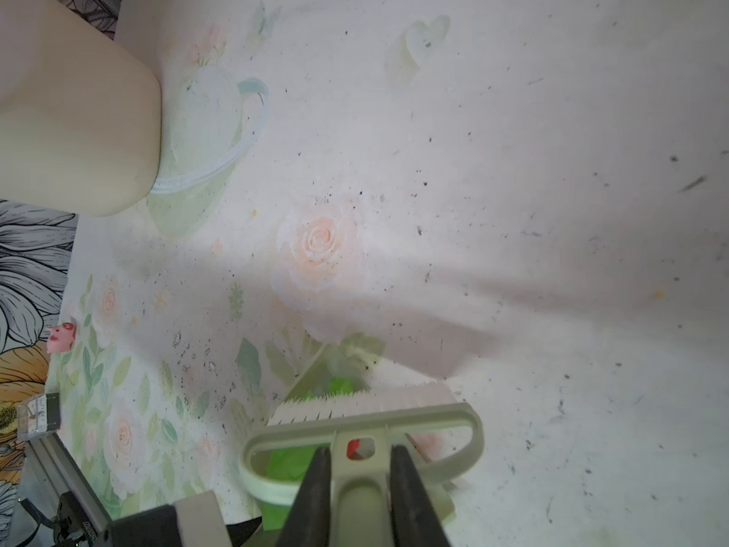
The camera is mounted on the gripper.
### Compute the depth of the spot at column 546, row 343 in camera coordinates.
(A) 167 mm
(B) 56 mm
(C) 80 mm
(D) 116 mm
(A)

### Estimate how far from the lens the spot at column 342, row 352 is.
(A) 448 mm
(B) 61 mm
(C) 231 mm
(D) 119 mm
(C)

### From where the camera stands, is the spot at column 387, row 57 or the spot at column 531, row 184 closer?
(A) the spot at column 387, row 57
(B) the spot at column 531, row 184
(B)

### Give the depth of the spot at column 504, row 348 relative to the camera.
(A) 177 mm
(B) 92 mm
(A)

